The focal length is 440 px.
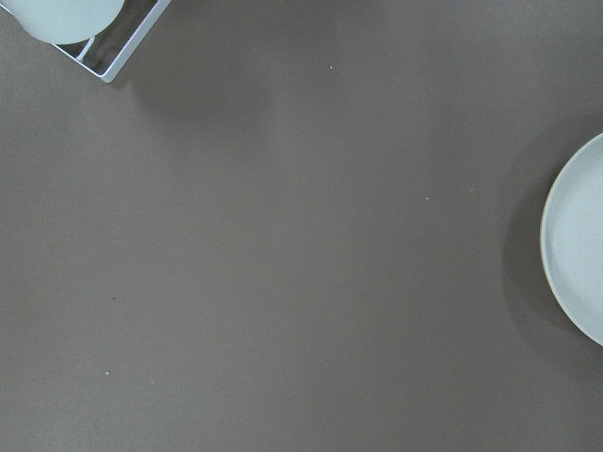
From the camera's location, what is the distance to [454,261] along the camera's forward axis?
37.9cm

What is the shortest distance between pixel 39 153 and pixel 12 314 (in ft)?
0.448

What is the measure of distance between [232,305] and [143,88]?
198mm

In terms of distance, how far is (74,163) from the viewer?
366mm

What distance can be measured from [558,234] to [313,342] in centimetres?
23.1

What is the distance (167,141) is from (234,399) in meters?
0.226

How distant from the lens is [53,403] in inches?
14.42

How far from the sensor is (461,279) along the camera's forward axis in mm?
380

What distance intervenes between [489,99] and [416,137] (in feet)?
0.237

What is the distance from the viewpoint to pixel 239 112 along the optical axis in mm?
371

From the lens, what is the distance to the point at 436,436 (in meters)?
0.380

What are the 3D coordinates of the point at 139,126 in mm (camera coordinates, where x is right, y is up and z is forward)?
(-136, 86, 368)

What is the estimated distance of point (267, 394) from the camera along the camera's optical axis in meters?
0.373

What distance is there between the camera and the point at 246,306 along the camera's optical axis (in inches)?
14.66

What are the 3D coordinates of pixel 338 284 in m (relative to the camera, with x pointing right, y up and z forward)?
(0.031, -0.048, 0.375)

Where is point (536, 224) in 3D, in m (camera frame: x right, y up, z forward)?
(0.205, 0.004, 0.382)

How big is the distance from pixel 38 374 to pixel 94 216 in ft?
0.462

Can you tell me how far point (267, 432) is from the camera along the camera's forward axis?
374 mm
